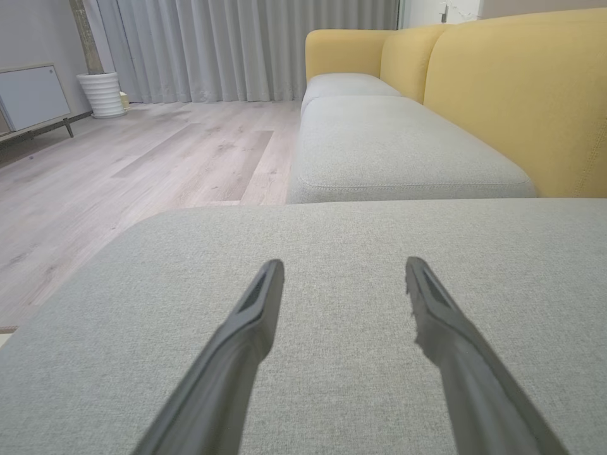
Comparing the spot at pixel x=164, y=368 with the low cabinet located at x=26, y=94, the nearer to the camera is the spot at pixel x=164, y=368.
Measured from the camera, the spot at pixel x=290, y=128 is 2.5m away.
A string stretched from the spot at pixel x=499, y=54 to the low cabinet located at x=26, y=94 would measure 2.6m.
